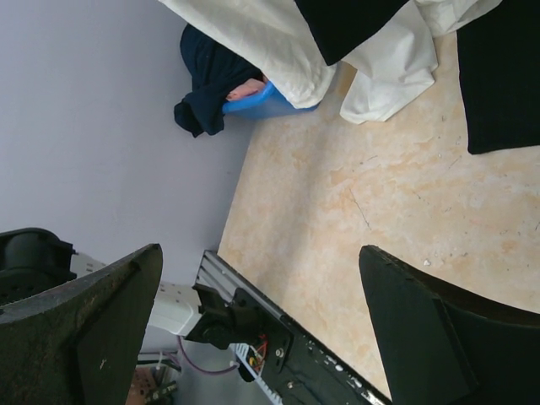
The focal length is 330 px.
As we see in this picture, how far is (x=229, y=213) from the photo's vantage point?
0.815m

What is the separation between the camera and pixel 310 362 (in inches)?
19.36

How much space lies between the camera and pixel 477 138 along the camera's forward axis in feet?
1.176

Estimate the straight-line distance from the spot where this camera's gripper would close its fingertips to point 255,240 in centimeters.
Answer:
54.5

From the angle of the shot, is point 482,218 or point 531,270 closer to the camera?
point 531,270

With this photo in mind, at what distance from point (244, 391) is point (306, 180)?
40.2 cm

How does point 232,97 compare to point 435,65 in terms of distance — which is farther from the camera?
point 232,97

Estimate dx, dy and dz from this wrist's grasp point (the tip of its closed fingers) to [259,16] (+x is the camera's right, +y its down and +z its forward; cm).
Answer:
(-0.7, -21.5, 19.0)

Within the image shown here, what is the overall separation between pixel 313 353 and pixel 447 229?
0.266m

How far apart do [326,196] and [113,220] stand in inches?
19.32

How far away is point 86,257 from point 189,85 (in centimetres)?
49.4

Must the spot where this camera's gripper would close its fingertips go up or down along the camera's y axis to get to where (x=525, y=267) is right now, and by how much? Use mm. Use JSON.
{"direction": "down", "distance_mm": 37}

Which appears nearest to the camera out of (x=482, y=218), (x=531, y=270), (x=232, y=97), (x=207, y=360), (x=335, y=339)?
(x=531, y=270)

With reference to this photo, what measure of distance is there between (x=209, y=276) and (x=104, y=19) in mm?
603

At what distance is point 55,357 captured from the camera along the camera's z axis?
7.3 cm

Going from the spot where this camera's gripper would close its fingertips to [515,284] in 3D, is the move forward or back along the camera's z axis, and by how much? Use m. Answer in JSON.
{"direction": "forward", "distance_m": 0.158}

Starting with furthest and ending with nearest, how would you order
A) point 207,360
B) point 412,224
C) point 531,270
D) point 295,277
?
point 207,360 → point 295,277 → point 412,224 → point 531,270

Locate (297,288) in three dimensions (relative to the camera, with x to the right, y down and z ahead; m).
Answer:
(0.046, 0.140, 0.554)

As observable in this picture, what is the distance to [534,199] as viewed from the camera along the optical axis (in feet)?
1.016

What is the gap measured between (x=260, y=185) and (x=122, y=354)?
0.621 meters

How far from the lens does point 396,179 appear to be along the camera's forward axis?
17.32 inches

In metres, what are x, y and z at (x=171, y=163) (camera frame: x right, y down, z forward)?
(-0.233, -0.100, 0.785)

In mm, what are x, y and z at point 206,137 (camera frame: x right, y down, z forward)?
(-157, -166, 815)

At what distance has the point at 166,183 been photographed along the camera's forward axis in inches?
31.04

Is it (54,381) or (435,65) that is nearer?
(54,381)

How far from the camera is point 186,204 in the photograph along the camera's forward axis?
824mm

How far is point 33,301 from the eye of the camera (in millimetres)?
83
